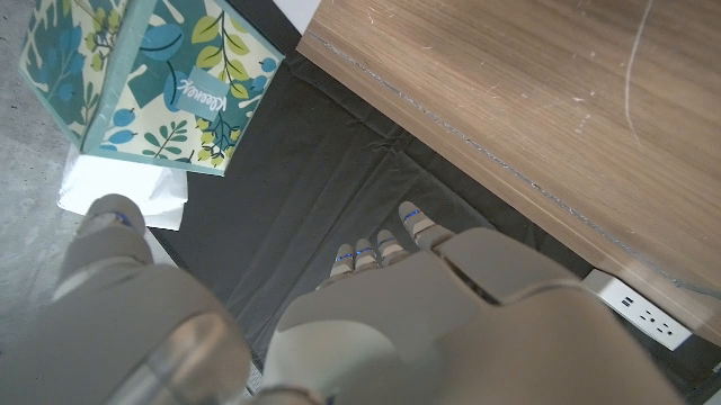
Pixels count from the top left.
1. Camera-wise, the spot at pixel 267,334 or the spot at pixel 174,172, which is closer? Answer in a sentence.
The spot at pixel 174,172 sits closer.
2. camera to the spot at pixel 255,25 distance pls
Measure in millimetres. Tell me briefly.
Looks like 193 mm.
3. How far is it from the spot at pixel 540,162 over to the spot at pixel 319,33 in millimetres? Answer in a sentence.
They're about 387 mm apart.
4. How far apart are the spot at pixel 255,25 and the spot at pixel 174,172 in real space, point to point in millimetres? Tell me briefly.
Approximately 143 mm.
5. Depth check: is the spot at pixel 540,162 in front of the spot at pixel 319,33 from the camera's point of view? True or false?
True.
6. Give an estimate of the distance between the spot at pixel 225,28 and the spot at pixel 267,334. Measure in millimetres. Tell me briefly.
About 816 mm, straight-line.
